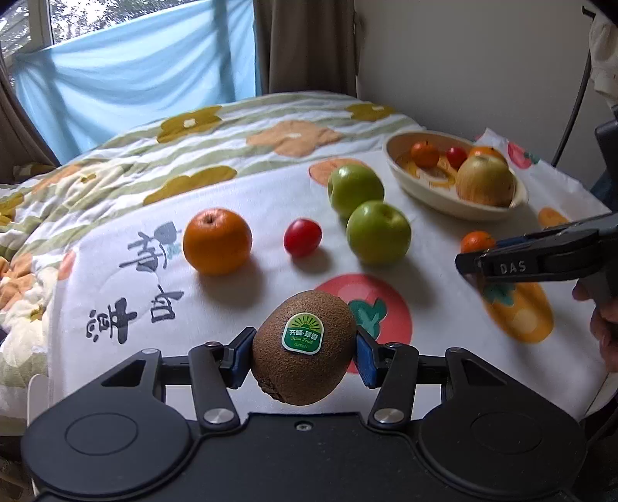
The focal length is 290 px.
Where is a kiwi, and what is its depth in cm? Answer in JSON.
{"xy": [303, 351], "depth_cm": 11.8}
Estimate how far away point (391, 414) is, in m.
0.062
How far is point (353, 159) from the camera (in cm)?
36.9
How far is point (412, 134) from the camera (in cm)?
36.5
